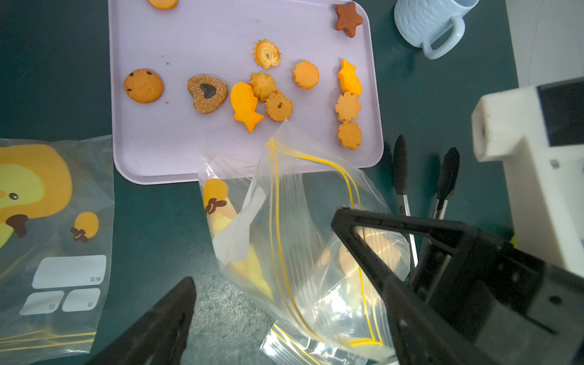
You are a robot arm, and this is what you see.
Q1. How far are the gripper fingertips from the sugared heart?
A1. 0.261 meters, roughly.

Q2. How far are the gripper fingertips from the brown star?
A2. 0.391 meters, roughly.

Q3. How far are the gripper fingertips from the chip round?
A3. 0.291 meters, roughly.

Q4. How far are the gripper fingertips from the lilac tray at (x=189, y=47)?
A4. 0.315 meters, roughly.

Q5. How far are the gripper fingertips from the cookies?
A5. 0.263 meters, roughly.

